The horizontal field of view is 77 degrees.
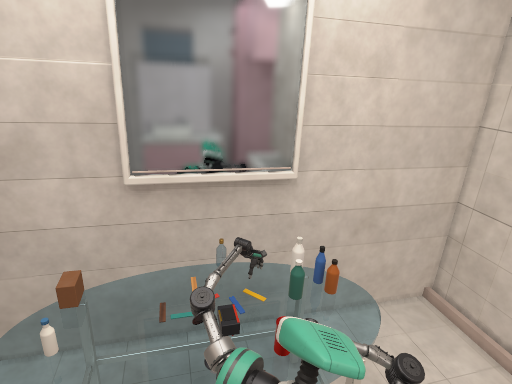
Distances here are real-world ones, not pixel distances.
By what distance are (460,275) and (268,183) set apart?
5.878 feet

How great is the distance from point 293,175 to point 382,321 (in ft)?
4.77

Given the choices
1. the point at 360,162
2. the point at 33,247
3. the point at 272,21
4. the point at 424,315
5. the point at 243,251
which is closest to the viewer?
the point at 243,251

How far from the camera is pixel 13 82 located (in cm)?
154.4

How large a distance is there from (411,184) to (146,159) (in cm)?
187.3

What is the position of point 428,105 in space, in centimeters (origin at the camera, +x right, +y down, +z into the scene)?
(117.6, -59.0, 218.8)

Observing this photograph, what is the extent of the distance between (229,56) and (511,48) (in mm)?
1892

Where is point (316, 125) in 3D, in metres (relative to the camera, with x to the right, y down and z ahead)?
(0.382, -0.420, 2.028)

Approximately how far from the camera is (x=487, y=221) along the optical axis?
7.669 ft

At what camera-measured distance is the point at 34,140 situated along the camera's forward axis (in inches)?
65.09

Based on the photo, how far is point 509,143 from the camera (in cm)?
216.2

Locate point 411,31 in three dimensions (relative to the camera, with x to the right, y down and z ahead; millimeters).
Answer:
(955, -986, 1971)

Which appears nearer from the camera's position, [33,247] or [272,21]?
[272,21]

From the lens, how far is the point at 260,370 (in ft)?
3.50

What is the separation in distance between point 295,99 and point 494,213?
1673mm

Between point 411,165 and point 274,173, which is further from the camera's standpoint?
point 411,165

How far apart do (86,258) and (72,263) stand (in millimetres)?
84

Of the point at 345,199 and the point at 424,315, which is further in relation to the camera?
the point at 424,315

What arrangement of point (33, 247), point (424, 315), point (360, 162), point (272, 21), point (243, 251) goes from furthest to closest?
1. point (424, 315)
2. point (360, 162)
3. point (33, 247)
4. point (272, 21)
5. point (243, 251)

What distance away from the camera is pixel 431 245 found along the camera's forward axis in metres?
2.67

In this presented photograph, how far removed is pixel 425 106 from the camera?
2.19 meters

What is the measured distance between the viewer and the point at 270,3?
1660 mm

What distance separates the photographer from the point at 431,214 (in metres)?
2.55
